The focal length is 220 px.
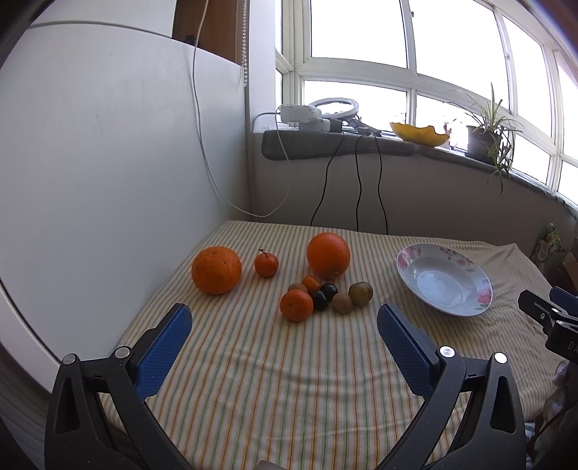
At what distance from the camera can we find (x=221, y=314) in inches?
10.42

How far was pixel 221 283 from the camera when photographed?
284mm

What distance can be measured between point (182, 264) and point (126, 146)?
0.732 feet

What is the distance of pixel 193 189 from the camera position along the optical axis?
380mm

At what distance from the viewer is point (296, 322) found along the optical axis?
0.26m

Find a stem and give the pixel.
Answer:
[263, 252]

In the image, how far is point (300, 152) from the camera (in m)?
0.56

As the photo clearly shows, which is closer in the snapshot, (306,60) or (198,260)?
(198,260)

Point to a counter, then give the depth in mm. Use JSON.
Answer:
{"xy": [289, 379], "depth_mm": 187}

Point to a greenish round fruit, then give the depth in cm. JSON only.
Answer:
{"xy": [360, 293], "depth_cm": 27.0}

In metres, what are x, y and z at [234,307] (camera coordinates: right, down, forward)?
(-0.066, 0.088, 0.278)

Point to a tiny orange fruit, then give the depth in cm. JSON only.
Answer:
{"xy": [310, 282], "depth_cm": 30.0}

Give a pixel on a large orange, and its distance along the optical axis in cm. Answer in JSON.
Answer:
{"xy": [216, 269], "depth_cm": 28.1}

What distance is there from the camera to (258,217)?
684 mm

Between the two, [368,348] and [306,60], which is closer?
[368,348]

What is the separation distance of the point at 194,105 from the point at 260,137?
10.48 inches

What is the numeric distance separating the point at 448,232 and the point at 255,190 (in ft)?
2.04

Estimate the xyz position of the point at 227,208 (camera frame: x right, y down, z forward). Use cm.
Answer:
(-14.0, -7.7, 52.1)

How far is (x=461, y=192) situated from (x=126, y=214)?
0.79m

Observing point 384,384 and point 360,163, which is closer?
point 384,384

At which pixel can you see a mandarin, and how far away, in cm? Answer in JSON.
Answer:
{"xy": [296, 304], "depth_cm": 24.9}

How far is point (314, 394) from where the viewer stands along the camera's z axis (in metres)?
0.17

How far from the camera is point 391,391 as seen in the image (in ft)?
0.54
